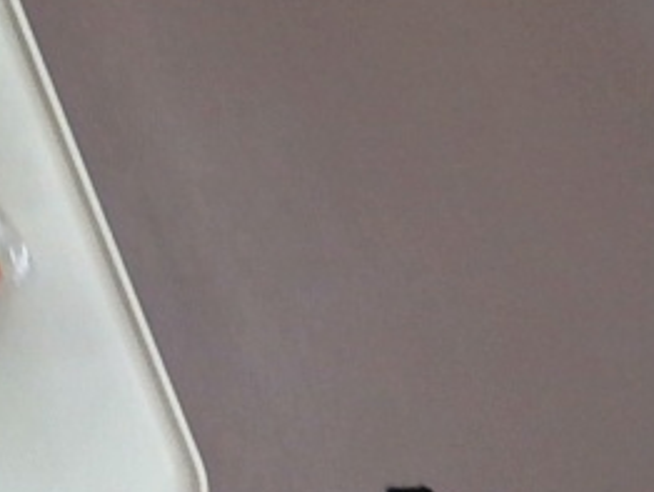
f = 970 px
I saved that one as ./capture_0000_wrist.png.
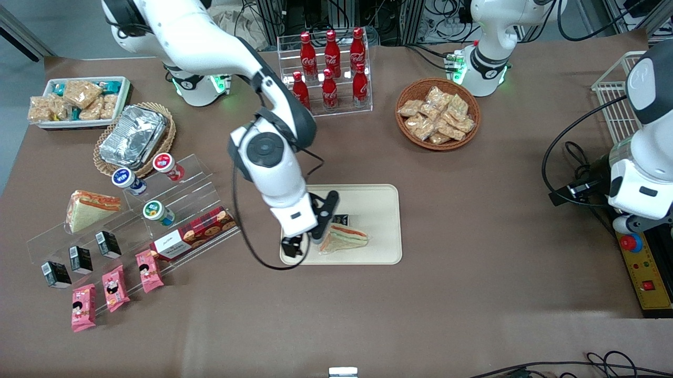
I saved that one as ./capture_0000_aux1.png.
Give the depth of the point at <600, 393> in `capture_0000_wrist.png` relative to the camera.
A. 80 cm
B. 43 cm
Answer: B. 43 cm
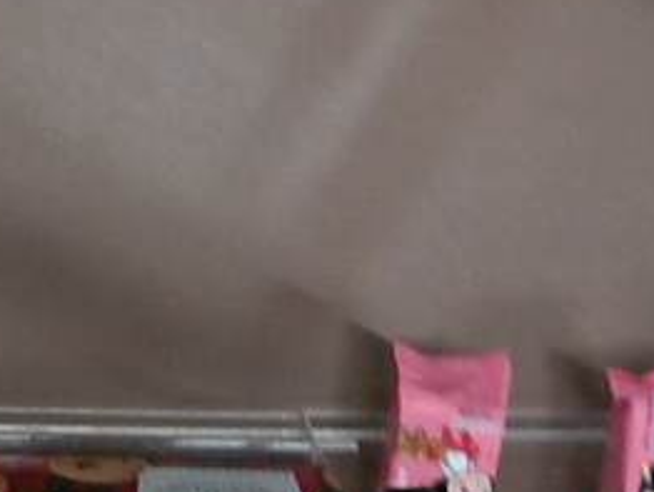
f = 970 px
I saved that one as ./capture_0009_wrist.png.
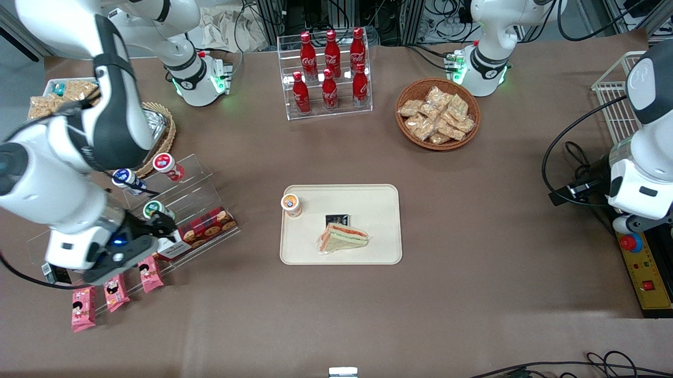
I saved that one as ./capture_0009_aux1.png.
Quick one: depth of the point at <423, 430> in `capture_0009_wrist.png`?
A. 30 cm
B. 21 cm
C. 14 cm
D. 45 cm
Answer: D. 45 cm
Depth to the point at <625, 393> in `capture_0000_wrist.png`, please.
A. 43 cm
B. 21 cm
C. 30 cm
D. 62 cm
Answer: A. 43 cm
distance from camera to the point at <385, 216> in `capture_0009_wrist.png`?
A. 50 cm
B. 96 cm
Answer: A. 50 cm
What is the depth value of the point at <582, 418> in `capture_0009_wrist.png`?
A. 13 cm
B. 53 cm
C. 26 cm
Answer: B. 53 cm
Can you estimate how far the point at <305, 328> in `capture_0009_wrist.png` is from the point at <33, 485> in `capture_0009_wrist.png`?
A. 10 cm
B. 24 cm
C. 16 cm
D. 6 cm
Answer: C. 16 cm
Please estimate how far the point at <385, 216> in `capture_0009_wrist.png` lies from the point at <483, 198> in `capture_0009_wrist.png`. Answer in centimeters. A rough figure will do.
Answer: 5 cm.
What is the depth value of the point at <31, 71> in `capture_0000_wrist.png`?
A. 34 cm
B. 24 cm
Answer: A. 34 cm
